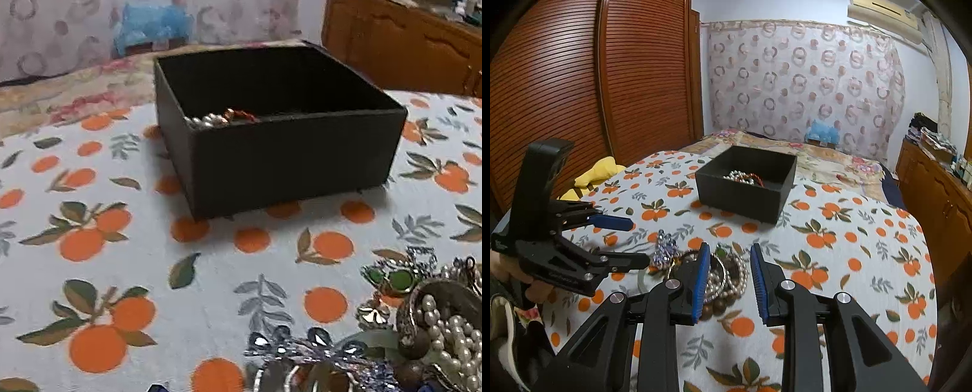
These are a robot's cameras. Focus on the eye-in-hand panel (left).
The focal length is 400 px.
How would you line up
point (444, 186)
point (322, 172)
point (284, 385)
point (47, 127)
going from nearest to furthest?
point (284, 385) < point (322, 172) < point (444, 186) < point (47, 127)

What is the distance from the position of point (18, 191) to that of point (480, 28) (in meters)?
1.841

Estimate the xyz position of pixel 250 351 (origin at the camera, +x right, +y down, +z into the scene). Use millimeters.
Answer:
(3, 58, 141)

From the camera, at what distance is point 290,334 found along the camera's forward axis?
0.146 meters

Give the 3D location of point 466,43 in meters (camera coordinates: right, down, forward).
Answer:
(0.837, -0.654, 1.301)

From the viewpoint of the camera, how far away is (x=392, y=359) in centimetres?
14.9

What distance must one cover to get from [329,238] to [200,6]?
6.670 ft

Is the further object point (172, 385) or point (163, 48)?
point (163, 48)

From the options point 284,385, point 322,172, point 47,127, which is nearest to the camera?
point 284,385

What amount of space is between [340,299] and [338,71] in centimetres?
17.6

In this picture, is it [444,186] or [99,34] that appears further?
[99,34]

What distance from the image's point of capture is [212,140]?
0.616ft

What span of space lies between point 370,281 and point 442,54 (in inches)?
62.42

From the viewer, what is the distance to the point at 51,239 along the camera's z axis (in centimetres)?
20.7

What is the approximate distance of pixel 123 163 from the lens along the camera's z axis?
26.5 cm

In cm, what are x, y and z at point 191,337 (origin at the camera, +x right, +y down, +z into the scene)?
(-2.2, 5.9, 16.0)

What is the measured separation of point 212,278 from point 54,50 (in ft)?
6.645

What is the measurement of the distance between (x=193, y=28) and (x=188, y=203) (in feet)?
6.530

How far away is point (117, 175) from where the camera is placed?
0.831 feet

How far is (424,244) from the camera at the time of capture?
21.0 cm

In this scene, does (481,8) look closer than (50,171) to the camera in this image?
No

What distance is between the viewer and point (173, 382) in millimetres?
142

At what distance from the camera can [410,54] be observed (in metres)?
1.601
